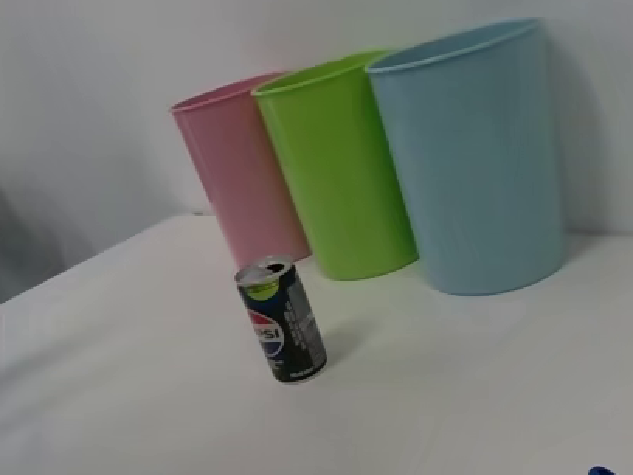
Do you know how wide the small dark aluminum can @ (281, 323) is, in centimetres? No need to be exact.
5cm

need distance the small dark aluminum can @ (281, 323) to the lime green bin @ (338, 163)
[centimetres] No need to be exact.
21cm

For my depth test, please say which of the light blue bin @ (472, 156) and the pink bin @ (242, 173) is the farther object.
the pink bin

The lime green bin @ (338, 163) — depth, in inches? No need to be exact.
25in

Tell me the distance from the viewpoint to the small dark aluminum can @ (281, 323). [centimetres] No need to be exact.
51cm

